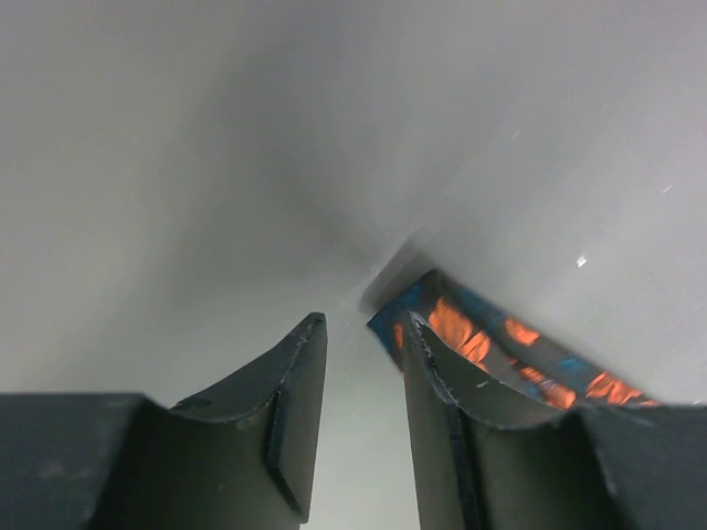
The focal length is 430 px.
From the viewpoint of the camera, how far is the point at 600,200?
185 mm

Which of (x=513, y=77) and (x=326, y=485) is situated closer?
(x=513, y=77)

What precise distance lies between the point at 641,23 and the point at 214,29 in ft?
0.518

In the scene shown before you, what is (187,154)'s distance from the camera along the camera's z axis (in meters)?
0.143

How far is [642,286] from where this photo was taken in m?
0.206

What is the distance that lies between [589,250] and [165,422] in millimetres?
197

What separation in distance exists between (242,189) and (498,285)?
0.113 m

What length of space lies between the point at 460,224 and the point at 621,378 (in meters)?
0.130

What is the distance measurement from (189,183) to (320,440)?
12.2 cm

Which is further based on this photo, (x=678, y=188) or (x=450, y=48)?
(x=678, y=188)

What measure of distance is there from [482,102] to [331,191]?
0.214 ft

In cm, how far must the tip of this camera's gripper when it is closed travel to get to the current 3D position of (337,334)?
3.0

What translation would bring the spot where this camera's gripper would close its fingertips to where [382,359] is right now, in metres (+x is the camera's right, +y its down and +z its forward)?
(0.009, 0.021, 0.036)

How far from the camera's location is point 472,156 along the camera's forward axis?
0.166 meters

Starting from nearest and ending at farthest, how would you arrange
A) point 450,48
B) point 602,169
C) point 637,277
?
point 450,48 < point 602,169 < point 637,277

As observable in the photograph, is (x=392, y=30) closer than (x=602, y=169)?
Yes

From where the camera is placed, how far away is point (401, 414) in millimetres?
197

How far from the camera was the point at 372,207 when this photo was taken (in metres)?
0.163

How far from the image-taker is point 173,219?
148 millimetres

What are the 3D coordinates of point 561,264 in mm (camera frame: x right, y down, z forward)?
(90, -1, 191)

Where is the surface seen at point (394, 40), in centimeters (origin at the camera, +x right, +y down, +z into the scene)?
(1.2, -7.7, 14.6)

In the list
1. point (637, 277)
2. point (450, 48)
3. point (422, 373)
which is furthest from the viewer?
point (637, 277)

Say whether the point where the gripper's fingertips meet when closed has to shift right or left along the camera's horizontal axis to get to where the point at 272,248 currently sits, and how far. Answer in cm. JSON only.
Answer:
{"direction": "left", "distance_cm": 3.3}

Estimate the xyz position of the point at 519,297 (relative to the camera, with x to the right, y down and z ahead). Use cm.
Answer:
(7.1, 1.4, 19.1)

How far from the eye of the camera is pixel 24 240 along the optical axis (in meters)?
0.140

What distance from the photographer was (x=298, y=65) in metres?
0.142

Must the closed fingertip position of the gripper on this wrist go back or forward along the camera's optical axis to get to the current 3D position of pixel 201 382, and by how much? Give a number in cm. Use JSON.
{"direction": "forward", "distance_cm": 2.1}
